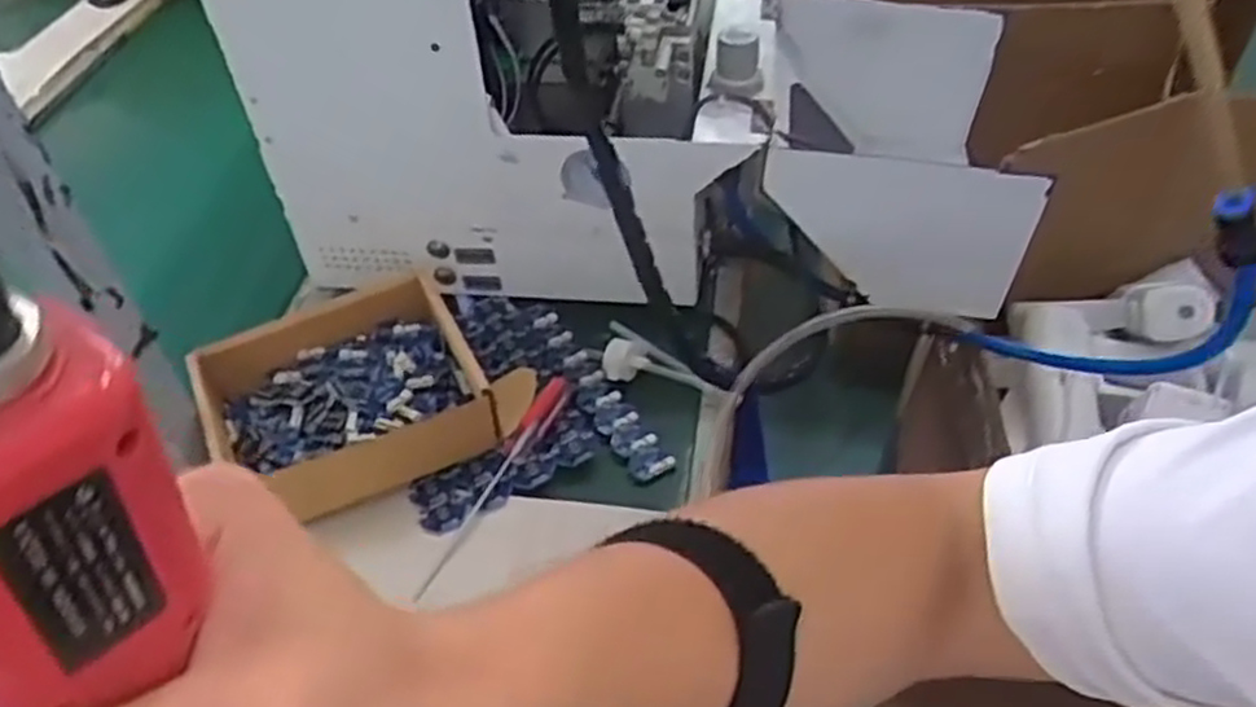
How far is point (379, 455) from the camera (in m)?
0.609
